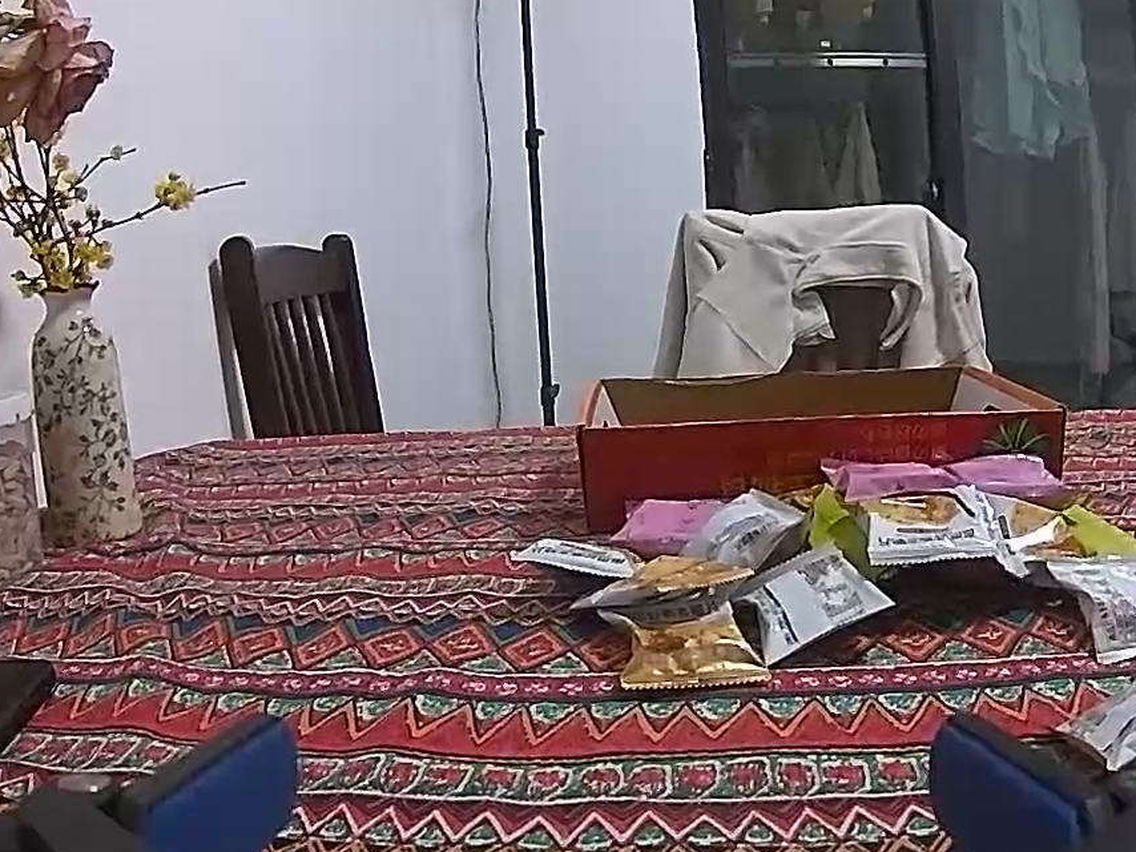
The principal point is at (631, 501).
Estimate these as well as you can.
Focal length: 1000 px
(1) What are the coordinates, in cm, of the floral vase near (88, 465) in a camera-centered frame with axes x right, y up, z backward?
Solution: -38.9, 1.0, -66.1
